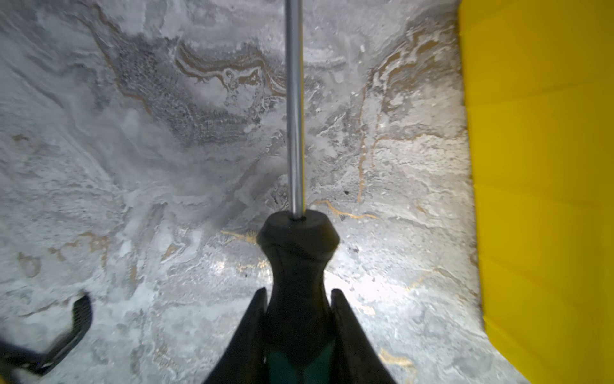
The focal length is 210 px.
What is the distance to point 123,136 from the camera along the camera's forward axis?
133mm

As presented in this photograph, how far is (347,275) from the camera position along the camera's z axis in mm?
150

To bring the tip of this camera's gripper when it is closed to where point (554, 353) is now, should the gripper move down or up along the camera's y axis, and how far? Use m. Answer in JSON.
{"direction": "down", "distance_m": 0.028}

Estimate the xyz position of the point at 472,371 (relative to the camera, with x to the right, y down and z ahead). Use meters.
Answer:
(0.128, 0.132, 0.164)

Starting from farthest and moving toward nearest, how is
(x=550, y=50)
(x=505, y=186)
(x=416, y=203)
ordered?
(x=416, y=203)
(x=505, y=186)
(x=550, y=50)

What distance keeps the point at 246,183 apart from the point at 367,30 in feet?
0.39

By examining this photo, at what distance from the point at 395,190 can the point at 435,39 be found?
0.301 ft

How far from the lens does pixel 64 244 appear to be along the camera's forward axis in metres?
0.14

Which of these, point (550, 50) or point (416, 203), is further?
point (416, 203)

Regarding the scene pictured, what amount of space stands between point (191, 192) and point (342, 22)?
0.14 metres

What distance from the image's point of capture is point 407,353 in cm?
15.9

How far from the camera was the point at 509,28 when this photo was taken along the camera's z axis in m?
0.10

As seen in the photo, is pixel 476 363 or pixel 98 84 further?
pixel 476 363

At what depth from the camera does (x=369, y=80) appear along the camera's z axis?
0.14 metres

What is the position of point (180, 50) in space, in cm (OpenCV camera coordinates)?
(-7.5, -7.7, 12.9)

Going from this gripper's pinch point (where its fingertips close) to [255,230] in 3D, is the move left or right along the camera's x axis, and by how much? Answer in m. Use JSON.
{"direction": "left", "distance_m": 0.032}

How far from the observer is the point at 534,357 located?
121 mm

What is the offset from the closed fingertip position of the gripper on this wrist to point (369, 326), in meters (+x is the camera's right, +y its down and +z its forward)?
(0.048, 0.044, 0.061)

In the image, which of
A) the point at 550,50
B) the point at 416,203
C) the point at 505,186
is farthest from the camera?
the point at 416,203

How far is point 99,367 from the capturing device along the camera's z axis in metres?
0.15

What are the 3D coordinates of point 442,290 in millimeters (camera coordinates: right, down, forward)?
(100, 71, 155)

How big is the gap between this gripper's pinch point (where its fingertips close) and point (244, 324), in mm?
35

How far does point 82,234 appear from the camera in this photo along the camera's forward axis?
0.14 m

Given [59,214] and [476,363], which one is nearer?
[59,214]

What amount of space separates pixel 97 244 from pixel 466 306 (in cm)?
25.9

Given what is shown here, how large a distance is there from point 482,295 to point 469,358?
0.05 meters

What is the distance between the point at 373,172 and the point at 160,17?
0.515ft
